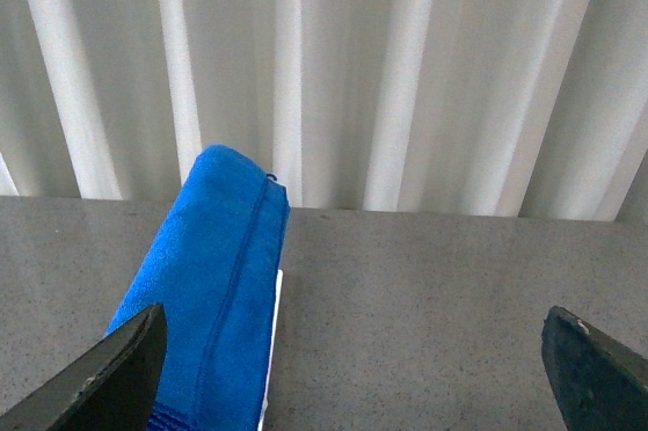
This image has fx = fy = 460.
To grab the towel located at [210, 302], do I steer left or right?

left

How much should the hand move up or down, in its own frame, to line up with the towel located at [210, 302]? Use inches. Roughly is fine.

5 down

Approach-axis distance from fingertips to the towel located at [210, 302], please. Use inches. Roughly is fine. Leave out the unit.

7

